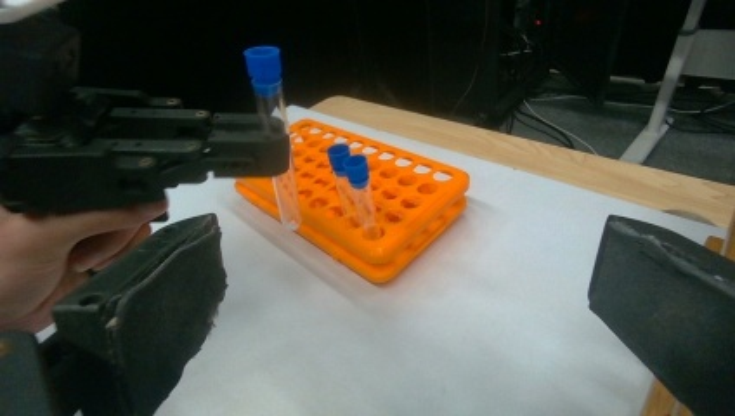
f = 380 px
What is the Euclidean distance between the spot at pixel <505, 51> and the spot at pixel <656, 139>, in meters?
0.683 meters
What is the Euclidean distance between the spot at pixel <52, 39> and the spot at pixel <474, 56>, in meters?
1.555 meters
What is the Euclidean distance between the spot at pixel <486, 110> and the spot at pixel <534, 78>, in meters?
0.475 meters
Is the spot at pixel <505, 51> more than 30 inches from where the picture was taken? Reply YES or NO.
YES
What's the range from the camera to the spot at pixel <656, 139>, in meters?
1.408 meters
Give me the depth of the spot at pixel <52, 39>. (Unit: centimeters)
16.8 centimeters
